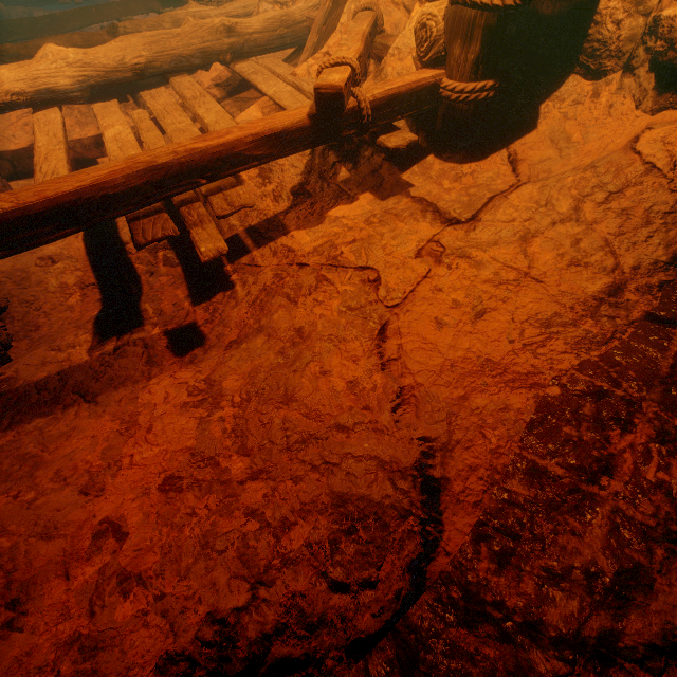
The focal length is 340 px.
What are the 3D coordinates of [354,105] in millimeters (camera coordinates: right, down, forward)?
(108, -1537, 2230)

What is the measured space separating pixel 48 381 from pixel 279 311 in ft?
4.68

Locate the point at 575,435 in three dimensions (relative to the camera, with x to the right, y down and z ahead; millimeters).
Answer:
(907, 370, 1293)

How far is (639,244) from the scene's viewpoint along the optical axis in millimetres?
1892

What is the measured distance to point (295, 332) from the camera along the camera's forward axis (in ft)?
6.61

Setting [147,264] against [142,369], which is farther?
[147,264]

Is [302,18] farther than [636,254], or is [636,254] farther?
[302,18]

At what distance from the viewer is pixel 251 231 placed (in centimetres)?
281

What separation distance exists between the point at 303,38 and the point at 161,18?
70.4 inches

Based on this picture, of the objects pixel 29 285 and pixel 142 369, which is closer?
pixel 142 369

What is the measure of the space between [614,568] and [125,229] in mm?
3813

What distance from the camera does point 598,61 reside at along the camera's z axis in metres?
2.29

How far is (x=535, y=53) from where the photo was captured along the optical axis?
2.53 meters

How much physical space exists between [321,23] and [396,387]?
3.93m

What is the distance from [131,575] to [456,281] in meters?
1.94

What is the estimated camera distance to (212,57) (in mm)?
3717

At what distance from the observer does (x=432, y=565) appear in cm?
111

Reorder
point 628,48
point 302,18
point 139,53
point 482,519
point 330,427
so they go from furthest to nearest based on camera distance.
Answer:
1. point 302,18
2. point 139,53
3. point 628,48
4. point 330,427
5. point 482,519

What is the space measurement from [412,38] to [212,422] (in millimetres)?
3300

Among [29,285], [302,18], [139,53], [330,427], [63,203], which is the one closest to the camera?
[330,427]

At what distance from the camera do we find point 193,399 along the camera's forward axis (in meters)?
1.74

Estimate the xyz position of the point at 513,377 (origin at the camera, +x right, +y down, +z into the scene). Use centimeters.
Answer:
(80, 18, 155)

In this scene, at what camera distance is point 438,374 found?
63.8 inches
